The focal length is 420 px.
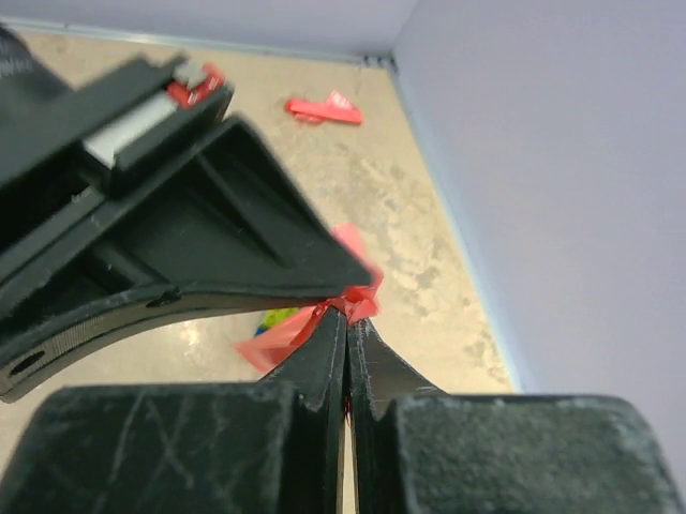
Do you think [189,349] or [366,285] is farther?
[189,349]

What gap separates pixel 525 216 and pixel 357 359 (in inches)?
22.22

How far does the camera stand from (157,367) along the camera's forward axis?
429 millimetres

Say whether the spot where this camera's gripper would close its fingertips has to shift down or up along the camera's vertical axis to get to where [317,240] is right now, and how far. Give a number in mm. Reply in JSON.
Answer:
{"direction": "up", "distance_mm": 27}

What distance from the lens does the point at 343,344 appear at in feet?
0.347

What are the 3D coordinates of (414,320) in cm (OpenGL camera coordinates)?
(8.6, -7.8, -57.8)

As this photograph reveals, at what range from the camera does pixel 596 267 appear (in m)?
0.515

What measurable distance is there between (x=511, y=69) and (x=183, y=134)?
586 mm

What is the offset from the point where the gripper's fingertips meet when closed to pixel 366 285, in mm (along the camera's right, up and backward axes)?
(7, 9, -14)

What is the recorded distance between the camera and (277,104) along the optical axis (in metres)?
0.630

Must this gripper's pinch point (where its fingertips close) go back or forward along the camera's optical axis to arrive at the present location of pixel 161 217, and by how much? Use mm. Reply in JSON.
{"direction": "back", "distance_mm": 21}

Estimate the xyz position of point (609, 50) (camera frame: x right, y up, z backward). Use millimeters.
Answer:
(292, 241, -472)

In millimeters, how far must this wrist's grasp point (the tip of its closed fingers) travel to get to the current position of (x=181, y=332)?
357

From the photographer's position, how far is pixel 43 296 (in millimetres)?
99

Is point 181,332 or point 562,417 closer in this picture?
point 562,417

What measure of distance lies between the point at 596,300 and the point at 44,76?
1.869 ft

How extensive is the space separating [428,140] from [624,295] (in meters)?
0.396

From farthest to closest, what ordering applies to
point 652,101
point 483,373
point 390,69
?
point 390,69 > point 483,373 > point 652,101

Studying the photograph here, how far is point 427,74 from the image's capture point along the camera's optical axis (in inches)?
28.89

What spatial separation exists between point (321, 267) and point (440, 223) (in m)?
0.540

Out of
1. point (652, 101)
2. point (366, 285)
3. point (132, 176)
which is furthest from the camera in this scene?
point (652, 101)

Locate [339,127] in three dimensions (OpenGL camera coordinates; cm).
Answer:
(-1.9, 21.3, -66.2)

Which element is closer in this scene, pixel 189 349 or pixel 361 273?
pixel 361 273

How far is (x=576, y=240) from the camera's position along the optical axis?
1.749 feet

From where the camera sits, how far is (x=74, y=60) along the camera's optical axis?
0.525 m

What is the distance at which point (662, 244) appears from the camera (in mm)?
448

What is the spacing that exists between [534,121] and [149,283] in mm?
579
